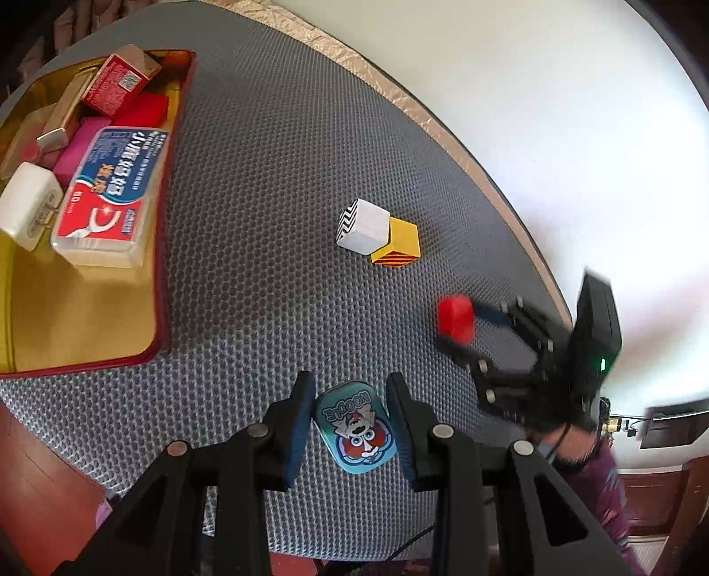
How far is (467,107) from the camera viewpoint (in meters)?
0.333

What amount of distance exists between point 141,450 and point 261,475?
0.388 feet

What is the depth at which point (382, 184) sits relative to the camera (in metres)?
0.249

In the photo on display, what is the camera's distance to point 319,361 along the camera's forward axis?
0.609ft

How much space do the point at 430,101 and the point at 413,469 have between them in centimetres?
49.1

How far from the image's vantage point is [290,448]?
0.238 feet

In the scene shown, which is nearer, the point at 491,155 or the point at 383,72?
the point at 383,72

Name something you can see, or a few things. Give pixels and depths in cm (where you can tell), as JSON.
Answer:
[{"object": "dark red toffee tin", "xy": [162, 275]}, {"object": "yellow cube", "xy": [399, 244], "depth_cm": 20.2}, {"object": "teal cartoon tin", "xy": [354, 427], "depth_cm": 10.9}, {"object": "round table", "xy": [275, 146], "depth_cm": 19.8}, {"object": "white cube", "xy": [364, 226], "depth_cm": 18.8}]

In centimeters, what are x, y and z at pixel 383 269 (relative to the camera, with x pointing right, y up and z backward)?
(2.8, 2.9, -22.8)

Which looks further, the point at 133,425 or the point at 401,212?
the point at 401,212

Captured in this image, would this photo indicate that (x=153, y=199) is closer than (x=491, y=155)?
Yes

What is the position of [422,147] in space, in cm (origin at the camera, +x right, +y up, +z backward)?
(9.4, 20.1, -30.0)

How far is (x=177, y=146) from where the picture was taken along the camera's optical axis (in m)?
0.153

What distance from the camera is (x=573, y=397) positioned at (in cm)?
14.2

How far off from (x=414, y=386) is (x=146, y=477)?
21.1cm

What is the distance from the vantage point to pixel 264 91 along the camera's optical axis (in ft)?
0.655

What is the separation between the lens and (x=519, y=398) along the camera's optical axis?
0.159 meters
